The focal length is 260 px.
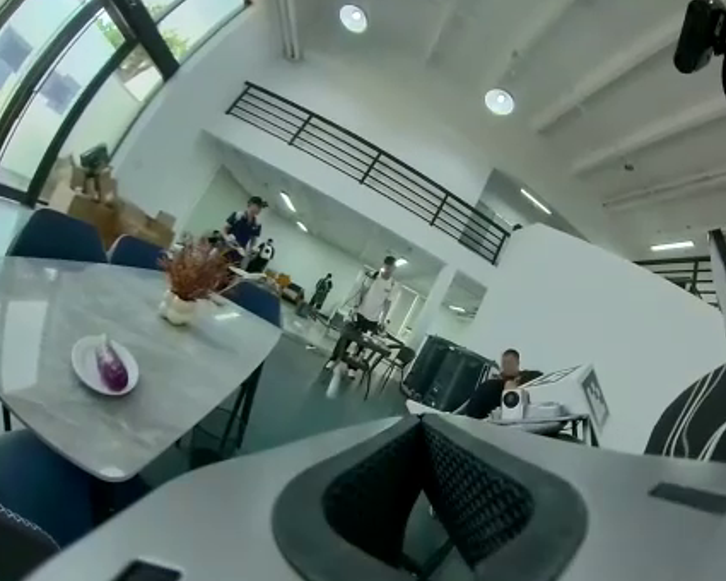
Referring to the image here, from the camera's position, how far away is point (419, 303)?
24.645ft

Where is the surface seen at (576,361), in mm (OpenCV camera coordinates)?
(2295, 800, 2179)

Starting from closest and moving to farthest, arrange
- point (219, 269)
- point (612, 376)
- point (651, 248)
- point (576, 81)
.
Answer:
point (219, 269), point (612, 376), point (576, 81), point (651, 248)

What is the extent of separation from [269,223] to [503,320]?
676.7 centimetres

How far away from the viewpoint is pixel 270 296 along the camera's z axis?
1.682m

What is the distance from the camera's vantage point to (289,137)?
452.6 centimetres

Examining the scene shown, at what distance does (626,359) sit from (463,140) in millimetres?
5118

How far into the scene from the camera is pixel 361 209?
4539 mm

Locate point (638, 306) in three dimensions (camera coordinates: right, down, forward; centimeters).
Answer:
(266.8, 16.6, 167.5)

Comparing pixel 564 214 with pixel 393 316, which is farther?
pixel 393 316

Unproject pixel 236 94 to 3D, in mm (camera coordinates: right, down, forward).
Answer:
(-2690, -3856, 4386)

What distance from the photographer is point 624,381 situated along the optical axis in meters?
1.551

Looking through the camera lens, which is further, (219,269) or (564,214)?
(564,214)

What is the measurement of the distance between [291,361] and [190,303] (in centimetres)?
269.0

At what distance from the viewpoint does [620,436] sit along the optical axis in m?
1.360

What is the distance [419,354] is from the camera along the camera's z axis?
13.697ft

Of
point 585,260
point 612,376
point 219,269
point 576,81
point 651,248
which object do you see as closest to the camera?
point 219,269

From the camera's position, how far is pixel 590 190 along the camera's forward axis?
4.942 meters

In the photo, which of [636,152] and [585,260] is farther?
[636,152]

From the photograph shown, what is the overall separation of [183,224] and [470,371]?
6.316 meters

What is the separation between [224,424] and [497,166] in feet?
20.142

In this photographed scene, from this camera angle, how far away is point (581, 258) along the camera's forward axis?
267.6 centimetres

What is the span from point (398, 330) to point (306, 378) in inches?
192.93
